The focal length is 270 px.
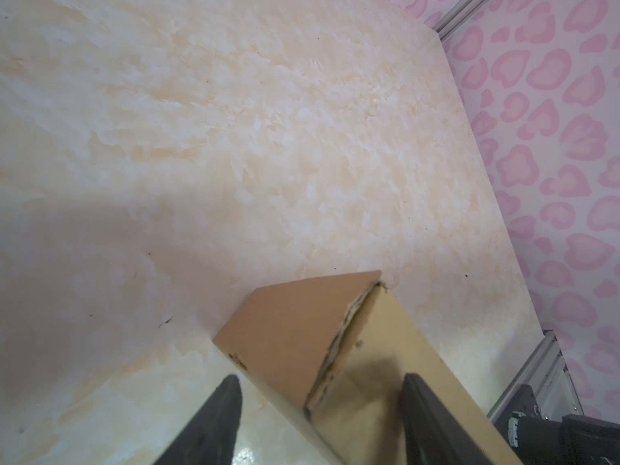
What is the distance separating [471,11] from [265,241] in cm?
76.9

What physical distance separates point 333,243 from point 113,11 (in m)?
0.271

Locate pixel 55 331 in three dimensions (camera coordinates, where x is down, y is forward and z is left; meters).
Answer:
(0.054, 0.163, 0.148)

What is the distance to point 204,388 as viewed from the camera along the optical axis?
19.6 cm

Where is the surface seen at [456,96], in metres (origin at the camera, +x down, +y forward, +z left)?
(-0.297, 0.628, -0.344)

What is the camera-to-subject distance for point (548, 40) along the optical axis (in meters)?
0.553

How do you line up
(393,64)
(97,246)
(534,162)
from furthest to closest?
(534,162) → (393,64) → (97,246)

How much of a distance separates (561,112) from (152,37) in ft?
2.396

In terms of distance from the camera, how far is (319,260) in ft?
0.927

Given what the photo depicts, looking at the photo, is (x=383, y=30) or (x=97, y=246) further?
(x=383, y=30)

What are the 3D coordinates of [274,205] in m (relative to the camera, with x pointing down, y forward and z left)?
(-0.025, 0.270, 0.035)

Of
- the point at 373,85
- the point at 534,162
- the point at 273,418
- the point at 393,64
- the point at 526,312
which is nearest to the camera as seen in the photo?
the point at 273,418

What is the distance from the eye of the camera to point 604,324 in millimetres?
530

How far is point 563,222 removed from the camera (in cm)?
56.4

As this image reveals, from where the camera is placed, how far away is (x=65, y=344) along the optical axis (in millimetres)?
164

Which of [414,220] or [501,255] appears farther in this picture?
[501,255]

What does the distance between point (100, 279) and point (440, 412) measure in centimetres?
20.4

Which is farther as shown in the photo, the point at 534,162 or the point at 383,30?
the point at 534,162

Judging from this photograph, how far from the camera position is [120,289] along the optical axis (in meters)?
0.185

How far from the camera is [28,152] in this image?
0.585ft

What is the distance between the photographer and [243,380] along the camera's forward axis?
21.1 cm

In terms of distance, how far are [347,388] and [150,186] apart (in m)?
0.201

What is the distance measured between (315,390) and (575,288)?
2.442 feet
